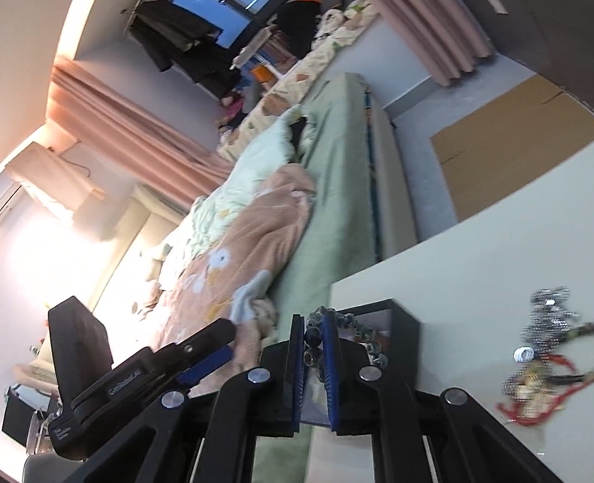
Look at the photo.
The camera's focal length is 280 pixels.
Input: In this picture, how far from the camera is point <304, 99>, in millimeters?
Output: 1620 mm
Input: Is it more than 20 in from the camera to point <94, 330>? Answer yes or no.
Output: no
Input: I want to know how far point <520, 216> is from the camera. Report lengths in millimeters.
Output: 217 mm
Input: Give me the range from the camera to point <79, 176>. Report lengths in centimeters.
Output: 191.3 cm
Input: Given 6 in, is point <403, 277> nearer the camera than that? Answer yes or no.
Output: no
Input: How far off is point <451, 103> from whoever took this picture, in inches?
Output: 46.9 in
